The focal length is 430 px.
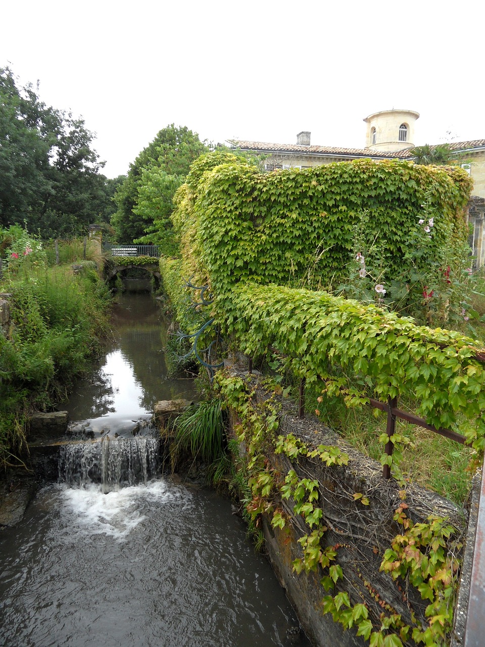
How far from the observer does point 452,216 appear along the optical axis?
299 inches

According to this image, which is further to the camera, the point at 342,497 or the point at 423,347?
the point at 342,497

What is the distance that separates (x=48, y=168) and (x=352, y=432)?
30.6 meters

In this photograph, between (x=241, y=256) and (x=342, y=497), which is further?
(x=241, y=256)

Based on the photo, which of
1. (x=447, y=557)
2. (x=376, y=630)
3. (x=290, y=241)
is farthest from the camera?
(x=290, y=241)

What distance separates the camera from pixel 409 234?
7.09 m

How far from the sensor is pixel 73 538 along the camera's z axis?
554cm

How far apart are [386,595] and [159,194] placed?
16.6 metres

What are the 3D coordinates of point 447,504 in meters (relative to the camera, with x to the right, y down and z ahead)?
(1.24, 1.10, 2.58)

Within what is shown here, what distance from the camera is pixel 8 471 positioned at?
660 centimetres

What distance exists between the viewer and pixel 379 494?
9.55ft

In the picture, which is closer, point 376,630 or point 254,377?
point 376,630

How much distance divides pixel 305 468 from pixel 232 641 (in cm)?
189

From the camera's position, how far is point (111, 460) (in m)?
6.96

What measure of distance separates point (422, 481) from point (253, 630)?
8.17ft

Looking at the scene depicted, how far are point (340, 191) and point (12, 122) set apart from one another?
23.6 metres

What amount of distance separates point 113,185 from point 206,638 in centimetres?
5245

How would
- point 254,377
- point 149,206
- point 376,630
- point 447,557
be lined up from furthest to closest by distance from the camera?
point 149,206, point 254,377, point 376,630, point 447,557

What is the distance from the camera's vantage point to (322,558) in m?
3.34

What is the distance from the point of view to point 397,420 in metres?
4.12

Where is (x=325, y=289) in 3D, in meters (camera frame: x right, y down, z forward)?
(1.25, -0.52, 6.46)

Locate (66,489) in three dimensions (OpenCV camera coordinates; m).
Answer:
(-2.77, 2.61, 6.72)

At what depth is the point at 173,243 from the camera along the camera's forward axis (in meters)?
19.2
